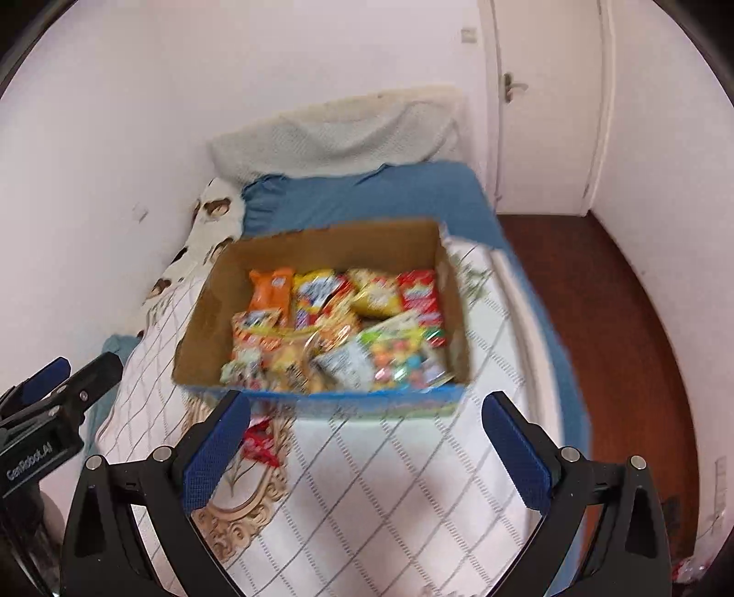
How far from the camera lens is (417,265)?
16.43 inches

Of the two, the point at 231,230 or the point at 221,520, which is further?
the point at 231,230

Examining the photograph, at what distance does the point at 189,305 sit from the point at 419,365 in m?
0.46

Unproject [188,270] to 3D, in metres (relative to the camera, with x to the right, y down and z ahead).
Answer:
(-0.817, -0.187, 1.109)

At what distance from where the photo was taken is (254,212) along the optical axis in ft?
4.52

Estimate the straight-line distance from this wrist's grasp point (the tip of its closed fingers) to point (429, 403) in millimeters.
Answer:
165

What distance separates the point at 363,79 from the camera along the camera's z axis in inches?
43.52

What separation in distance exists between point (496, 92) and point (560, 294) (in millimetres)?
1179

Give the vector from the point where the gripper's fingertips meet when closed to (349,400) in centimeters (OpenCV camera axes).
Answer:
(-1.7, 4.8, 13.0)

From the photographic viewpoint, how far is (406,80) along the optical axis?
3.602 ft

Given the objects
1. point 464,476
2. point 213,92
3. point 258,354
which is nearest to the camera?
point 464,476

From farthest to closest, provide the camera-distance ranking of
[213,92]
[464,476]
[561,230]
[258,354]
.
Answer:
1. [561,230]
2. [213,92]
3. [258,354]
4. [464,476]

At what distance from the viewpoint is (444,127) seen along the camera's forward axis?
1.23 metres

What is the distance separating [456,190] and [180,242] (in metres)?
1.40

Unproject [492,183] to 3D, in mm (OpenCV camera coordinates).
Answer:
(822, -826, 1583)

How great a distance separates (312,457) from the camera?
308 millimetres

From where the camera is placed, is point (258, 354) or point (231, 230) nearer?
point (258, 354)

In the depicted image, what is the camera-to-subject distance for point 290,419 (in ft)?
1.10

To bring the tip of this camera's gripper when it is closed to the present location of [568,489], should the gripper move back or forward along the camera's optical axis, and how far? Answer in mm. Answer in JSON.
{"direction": "back", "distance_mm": 81}

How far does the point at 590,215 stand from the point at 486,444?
2281mm

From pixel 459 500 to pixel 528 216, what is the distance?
2.02 meters

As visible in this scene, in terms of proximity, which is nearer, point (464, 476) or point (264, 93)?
point (464, 476)

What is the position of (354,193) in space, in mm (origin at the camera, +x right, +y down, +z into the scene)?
(-55, -572, 1296)

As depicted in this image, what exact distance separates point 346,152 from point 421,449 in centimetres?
151.1

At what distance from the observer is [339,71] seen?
1.07 metres

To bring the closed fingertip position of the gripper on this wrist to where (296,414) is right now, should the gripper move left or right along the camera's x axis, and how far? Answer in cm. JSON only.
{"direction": "left", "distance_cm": 8.5}

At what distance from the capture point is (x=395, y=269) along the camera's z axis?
0.43 meters
